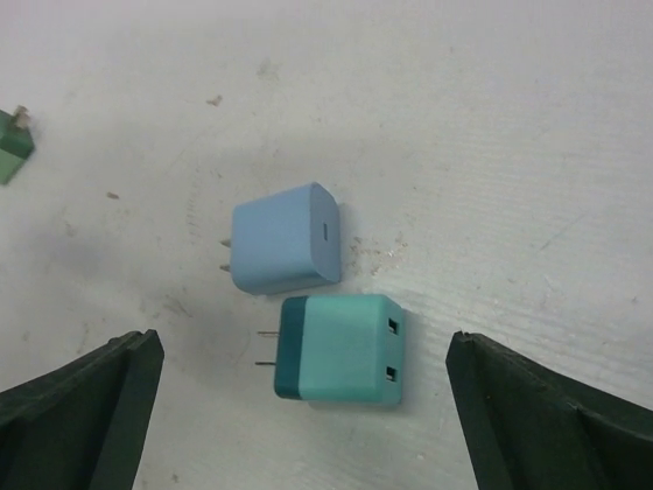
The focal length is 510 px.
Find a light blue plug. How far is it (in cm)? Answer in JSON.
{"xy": [285, 224], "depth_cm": 21.6}
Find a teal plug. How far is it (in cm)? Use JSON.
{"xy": [343, 331], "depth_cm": 18.8}
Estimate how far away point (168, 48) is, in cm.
34.6
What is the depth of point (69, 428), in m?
0.095
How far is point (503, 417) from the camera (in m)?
0.110
